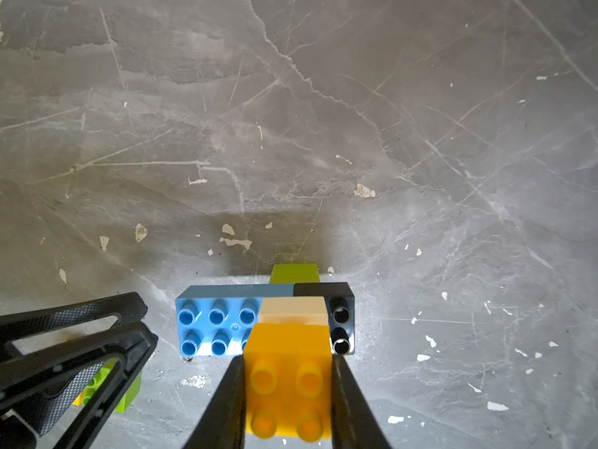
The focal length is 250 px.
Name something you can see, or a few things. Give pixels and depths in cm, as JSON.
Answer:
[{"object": "blue bar", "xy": [215, 323], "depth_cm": 13.1}, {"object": "green brick", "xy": [293, 274], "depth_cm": 16.6}, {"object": "black brick", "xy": [340, 306], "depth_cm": 13.0}, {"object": "white brick", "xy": [292, 311], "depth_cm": 10.2}, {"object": "yellow brick", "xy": [286, 342], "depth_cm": 8.5}]

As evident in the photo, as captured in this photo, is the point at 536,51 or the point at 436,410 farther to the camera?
the point at 436,410

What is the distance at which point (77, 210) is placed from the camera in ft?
0.597

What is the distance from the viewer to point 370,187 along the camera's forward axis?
0.606 ft

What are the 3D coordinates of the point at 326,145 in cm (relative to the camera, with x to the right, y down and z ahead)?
(1.9, -5.3, 18.0)

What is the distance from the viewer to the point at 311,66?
0.174 meters

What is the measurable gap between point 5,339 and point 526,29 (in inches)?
13.79

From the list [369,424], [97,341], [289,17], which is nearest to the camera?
[369,424]

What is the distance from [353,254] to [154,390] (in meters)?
0.194

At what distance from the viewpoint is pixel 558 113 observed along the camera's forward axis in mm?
182

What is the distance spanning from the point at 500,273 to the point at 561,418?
126 mm

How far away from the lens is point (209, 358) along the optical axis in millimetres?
198

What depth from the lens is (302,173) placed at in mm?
182

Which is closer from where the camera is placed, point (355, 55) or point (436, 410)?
point (355, 55)

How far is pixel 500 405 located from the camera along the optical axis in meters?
0.208

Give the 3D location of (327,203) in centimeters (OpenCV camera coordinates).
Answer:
(2.1, -1.4, 18.5)

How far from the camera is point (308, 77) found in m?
0.175

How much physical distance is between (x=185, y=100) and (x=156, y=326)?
16.4 cm
